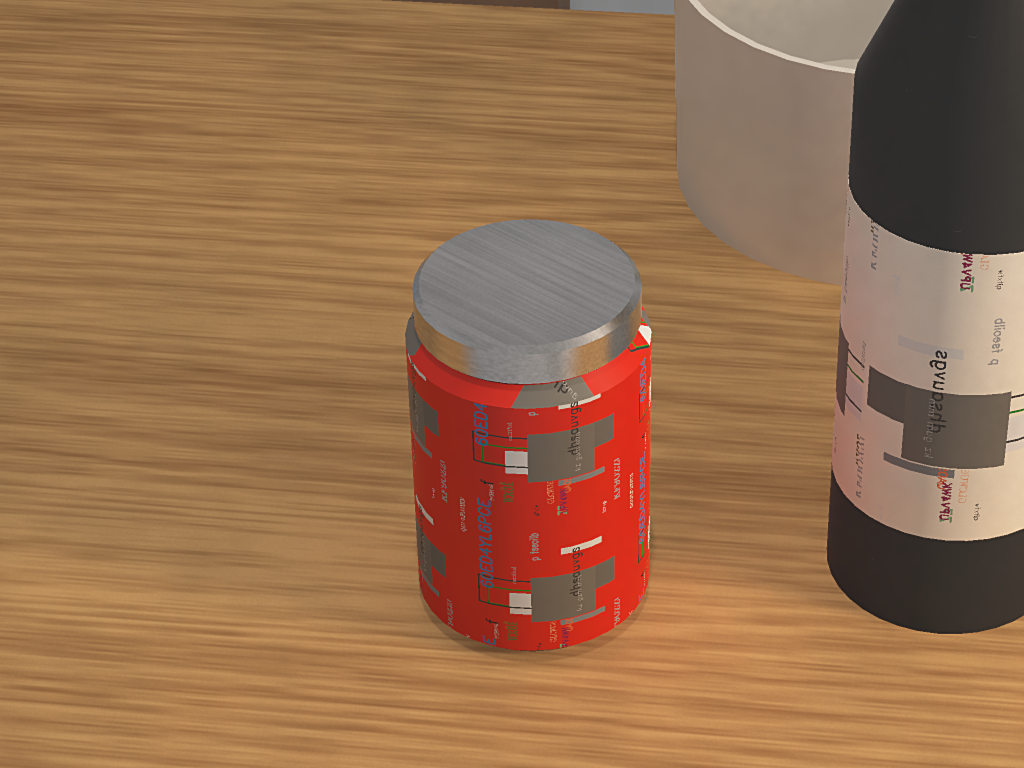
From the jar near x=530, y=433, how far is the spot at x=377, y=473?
14.7 cm

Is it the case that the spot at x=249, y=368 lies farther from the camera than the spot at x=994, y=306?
yes

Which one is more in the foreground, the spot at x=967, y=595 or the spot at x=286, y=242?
the spot at x=967, y=595

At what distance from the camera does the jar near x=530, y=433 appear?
86.1 cm

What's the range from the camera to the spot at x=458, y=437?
87.1 cm

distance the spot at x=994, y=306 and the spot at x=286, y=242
35.4 cm

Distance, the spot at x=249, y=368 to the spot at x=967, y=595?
28.6 cm

